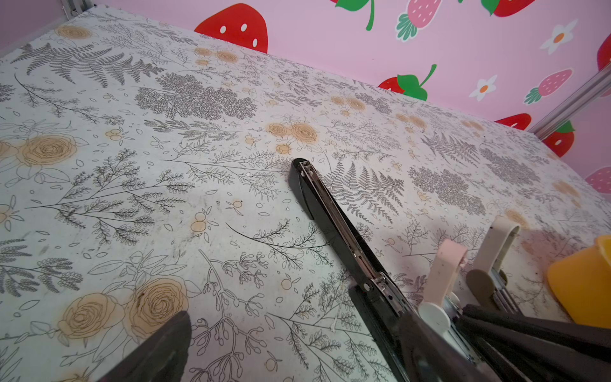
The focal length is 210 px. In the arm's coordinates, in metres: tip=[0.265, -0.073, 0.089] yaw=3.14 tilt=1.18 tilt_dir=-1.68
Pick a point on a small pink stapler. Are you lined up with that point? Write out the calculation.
Small pink stapler: at (445, 264)
Going straight down, the gripper lands at: (266, 351)
Error right in the image ≈ 0.131 m
Error up in the image ≈ 0.050 m
Image right, in the arm's axes = (cos(yaw), sin(yaw)) = (cos(3.14), sin(3.14)) = (-1.000, 0.002)
Image up, in the arm's axes = (-sin(yaw), cos(yaw)) = (-0.002, -1.000)
Move = error right × image right + error up × image up = 0.131 × (-1.000, 0.002) + 0.050 × (-0.002, -1.000) = (-0.131, -0.050) m
New position = tip + move = (0.265, -0.073) + (-0.131, -0.050) = (0.134, -0.123) m
Distance to move = √((-0.131)² + (-0.050)²) = 0.140 m
Lined up (within 0.02 m)? 0.140 ≥ 0.02, so no
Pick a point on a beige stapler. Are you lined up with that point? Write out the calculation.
Beige stapler: at (496, 244)
Going straight down, the gripper lands at: (266, 351)
Error right in the image ≈ 0.217 m
Error up in the image ≈ 0.082 m
Image right, in the arm's axes = (cos(yaw), sin(yaw)) = (cos(3.14), sin(3.14)) = (-1.000, 0.002)
Image up, in the arm's axes = (-sin(yaw), cos(yaw)) = (-0.002, -1.000)
Move = error right × image right + error up × image up = 0.217 × (-1.000, 0.002) + 0.082 × (-0.002, -1.000) = (-0.217, -0.082) m
New position = tip + move = (0.265, -0.073) + (-0.217, -0.082) = (0.048, -0.155) m
Distance to move = √((-0.217)² + (-0.082)²) = 0.232 m
Lined up (within 0.02 m)? 0.232 ≥ 0.02, so no
